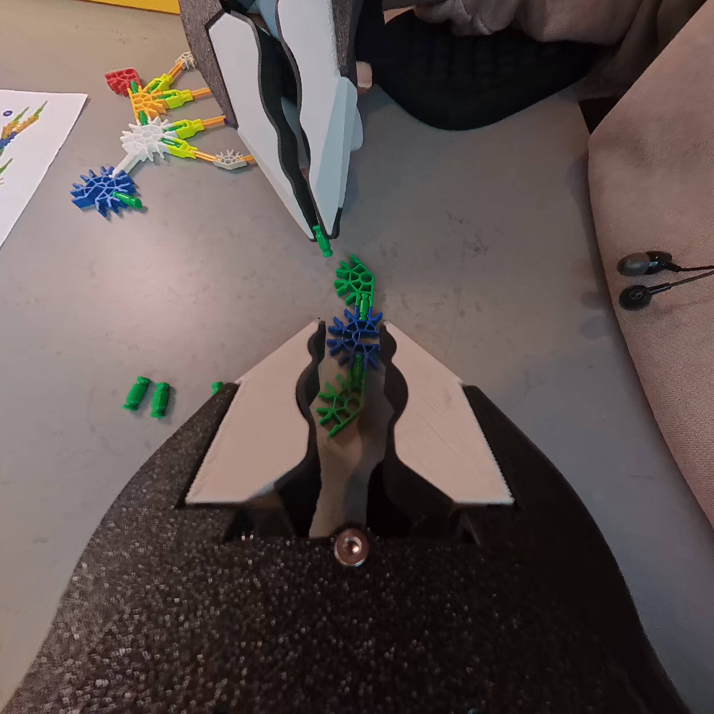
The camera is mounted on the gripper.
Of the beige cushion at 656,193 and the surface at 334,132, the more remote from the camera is the beige cushion at 656,193.
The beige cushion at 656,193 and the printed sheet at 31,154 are 403 mm apart.
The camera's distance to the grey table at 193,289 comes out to 180 mm.
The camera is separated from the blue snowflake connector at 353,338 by 164 mm.
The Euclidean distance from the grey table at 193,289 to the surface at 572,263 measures 235 mm.
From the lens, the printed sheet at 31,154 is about 214 mm away.
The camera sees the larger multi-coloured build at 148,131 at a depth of 215 mm.
